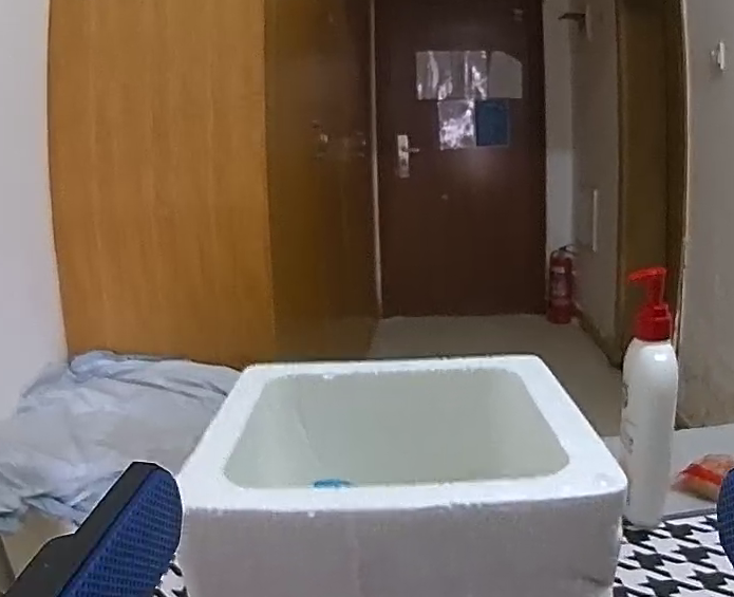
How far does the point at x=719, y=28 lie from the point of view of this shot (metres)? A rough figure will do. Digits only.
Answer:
1.6
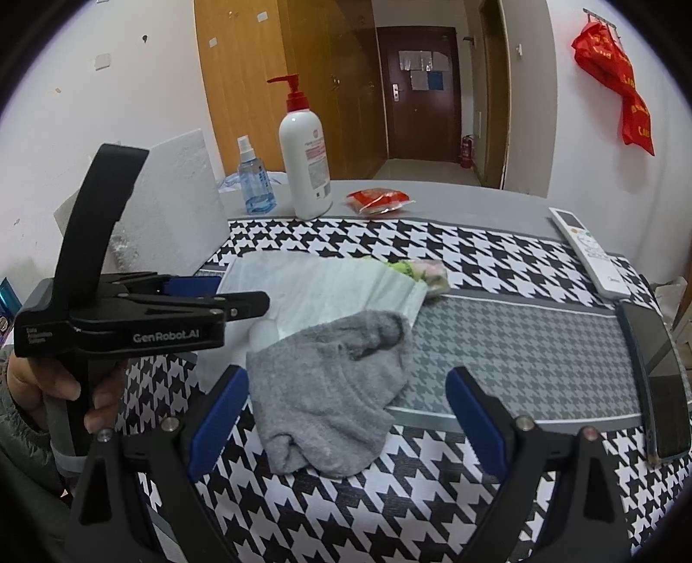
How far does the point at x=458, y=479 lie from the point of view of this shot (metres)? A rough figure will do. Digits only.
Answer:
0.1
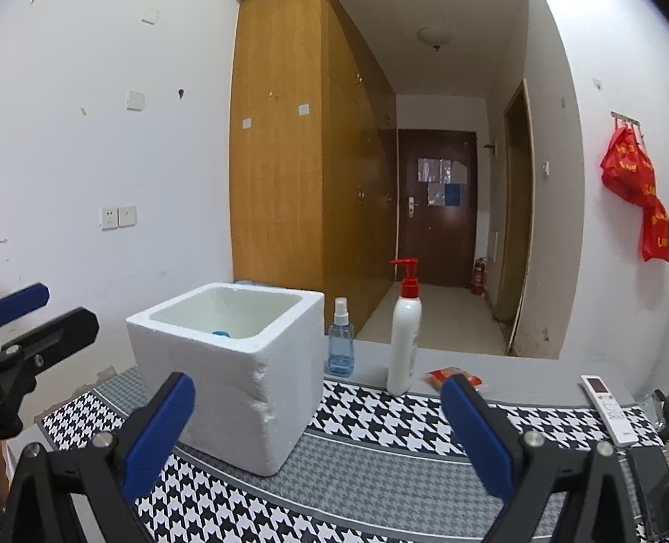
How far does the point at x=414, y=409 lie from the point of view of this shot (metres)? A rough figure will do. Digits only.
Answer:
0.4
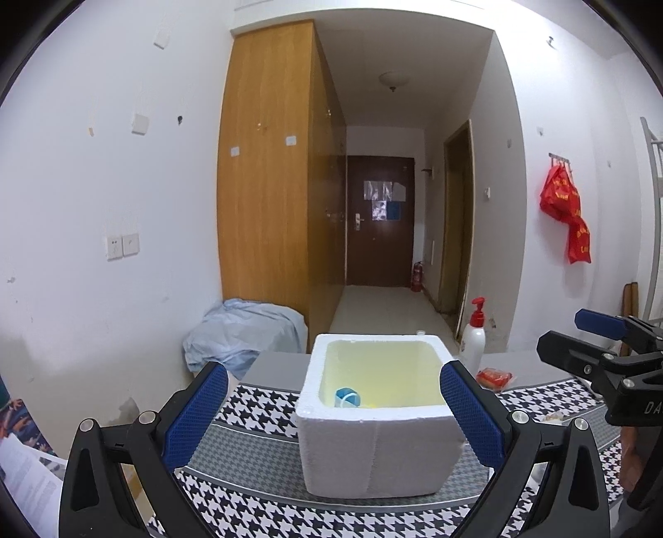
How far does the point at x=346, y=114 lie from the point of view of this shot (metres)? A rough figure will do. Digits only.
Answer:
3.0
